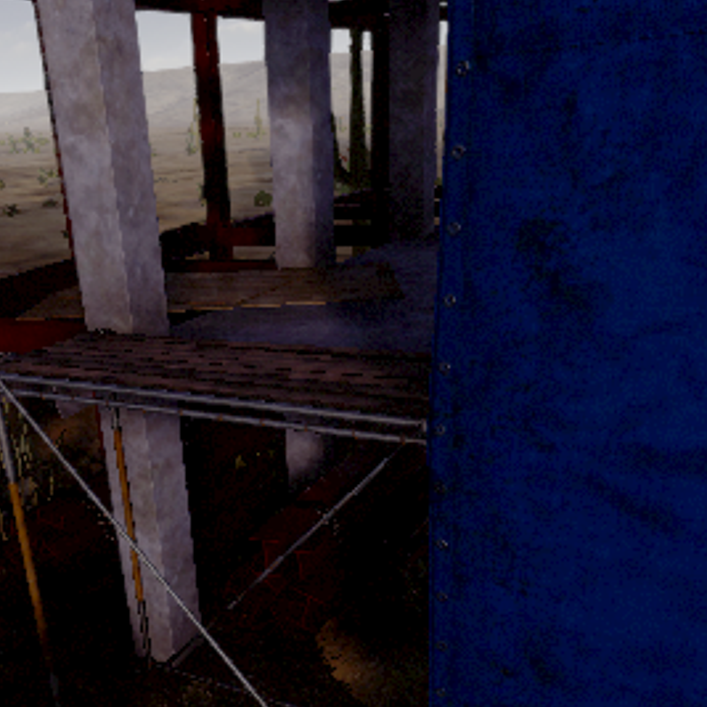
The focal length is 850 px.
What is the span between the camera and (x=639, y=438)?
486 centimetres

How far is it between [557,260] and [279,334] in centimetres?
444

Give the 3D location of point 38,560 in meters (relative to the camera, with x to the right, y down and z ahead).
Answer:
(-4.58, 2.97, 11.51)

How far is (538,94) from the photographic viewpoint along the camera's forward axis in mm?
4722

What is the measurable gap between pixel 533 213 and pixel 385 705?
5.67m

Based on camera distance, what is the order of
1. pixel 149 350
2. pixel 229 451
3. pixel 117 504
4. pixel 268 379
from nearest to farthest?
pixel 268 379
pixel 149 350
pixel 117 504
pixel 229 451

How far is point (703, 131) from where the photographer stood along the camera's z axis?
14.7 feet

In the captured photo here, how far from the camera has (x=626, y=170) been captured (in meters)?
4.63

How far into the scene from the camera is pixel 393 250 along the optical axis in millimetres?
14226

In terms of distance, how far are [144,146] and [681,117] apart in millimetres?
5382

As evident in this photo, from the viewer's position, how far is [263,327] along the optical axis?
928cm

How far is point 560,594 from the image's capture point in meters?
5.26

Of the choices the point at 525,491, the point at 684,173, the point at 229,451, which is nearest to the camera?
the point at 684,173

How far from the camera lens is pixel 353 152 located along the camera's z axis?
30753 mm

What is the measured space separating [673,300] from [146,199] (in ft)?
17.9

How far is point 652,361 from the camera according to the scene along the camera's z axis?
4758mm

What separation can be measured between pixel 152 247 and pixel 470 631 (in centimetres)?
506

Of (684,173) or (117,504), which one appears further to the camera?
(117,504)

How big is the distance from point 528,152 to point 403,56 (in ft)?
35.5

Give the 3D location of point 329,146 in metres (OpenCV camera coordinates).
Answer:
(-0.41, -2.60, 12.05)

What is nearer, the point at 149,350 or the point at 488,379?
the point at 488,379

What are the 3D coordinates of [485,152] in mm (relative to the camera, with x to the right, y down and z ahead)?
(650, -992, 4885)

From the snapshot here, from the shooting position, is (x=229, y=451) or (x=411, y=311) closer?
(x=411, y=311)
